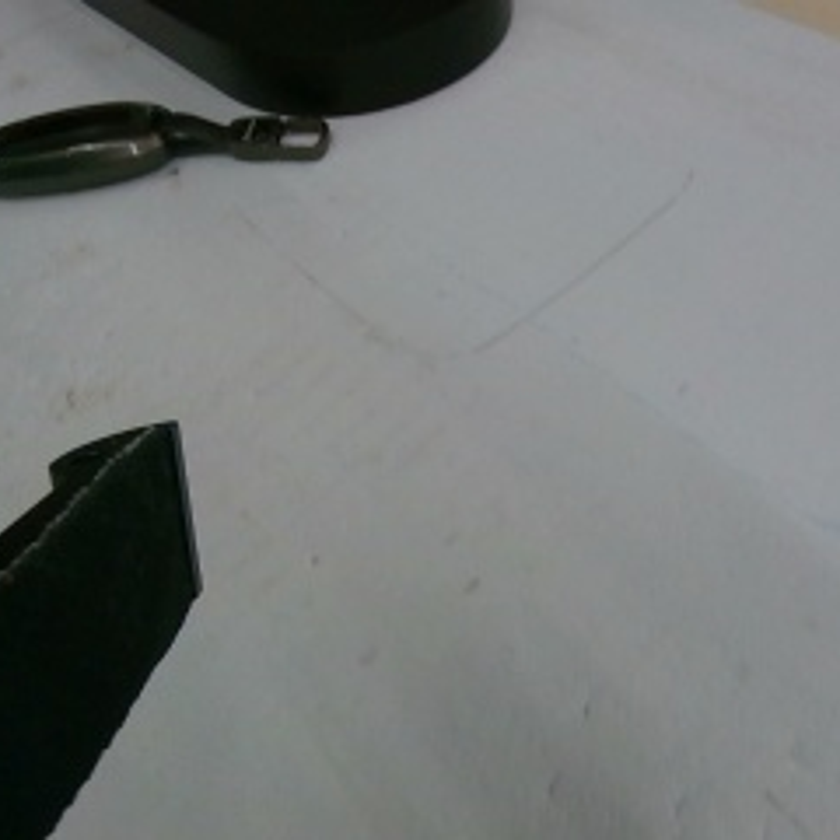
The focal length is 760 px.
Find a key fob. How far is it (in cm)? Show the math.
Position in the image: (78, 145)
Edges: (137, 101), (147, 174)
Apparent size = sqrt((147 - 137)**2 + (174 - 101)**2) = 74 px
Physical size ~ 3.1 cm
Distance = focal length * physical size / apparent size = 760 * 3.1 / 74 = 31.8 cm
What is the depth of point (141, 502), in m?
0.083
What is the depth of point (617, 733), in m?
0.178
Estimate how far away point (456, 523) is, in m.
0.212
